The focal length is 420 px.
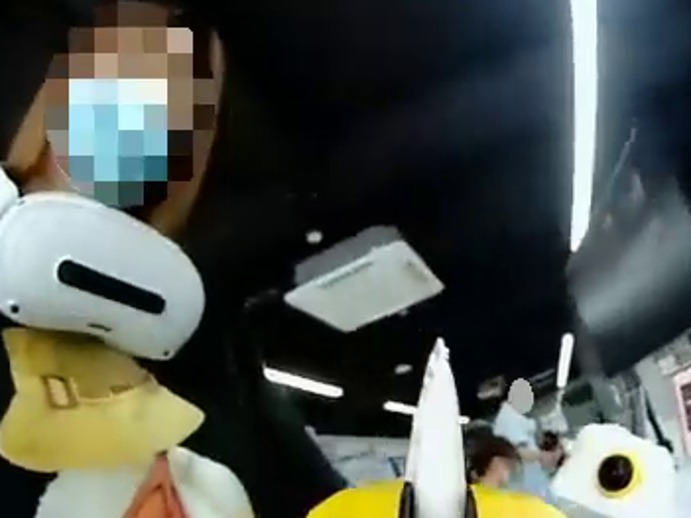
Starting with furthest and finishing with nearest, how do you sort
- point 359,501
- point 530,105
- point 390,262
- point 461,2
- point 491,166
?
point 390,262, point 491,166, point 530,105, point 461,2, point 359,501

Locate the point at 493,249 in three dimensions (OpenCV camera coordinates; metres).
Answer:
(1.223, -0.094, 3.333)

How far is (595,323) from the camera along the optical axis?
0.939 meters

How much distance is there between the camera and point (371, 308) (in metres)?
3.365

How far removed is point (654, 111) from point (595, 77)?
3.658ft

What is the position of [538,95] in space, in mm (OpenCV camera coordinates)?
(1096, -1018, 2181)

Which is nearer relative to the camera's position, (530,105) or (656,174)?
(656,174)

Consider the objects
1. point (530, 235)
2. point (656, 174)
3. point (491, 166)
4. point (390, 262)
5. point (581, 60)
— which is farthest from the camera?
point (530, 235)

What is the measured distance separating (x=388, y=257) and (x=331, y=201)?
1.771 feet

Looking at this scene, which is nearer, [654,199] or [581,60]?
[654,199]

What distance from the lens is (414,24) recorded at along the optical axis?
1.866m

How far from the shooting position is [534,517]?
7.7 cm

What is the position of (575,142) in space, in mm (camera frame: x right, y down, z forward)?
(1274, -705, 2066)

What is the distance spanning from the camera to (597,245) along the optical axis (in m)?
0.843

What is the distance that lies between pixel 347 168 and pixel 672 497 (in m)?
2.557

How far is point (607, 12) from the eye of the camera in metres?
1.686

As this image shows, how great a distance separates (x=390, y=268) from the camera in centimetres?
295.7

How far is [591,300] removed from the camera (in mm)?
941

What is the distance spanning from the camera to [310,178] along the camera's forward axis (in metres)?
2.631

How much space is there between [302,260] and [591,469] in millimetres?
3079

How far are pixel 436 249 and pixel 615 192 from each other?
259.6cm

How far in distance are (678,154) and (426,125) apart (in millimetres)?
2252

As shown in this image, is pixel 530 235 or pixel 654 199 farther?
pixel 530 235
